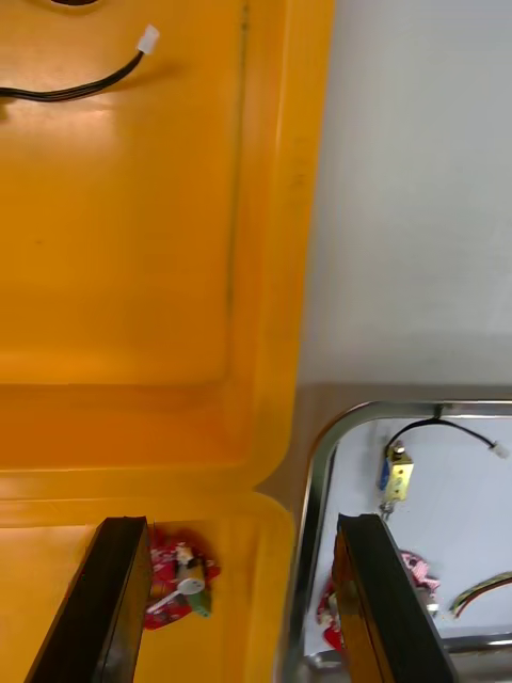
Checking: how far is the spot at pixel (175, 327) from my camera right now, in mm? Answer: 222 mm
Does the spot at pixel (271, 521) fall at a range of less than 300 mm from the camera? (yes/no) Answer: yes
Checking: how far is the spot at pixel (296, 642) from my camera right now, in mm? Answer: 303 mm
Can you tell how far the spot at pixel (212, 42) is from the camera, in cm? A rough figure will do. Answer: 18 cm
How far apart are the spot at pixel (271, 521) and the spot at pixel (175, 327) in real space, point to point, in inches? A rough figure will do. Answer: 4 in
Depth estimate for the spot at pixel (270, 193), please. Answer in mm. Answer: 143 mm
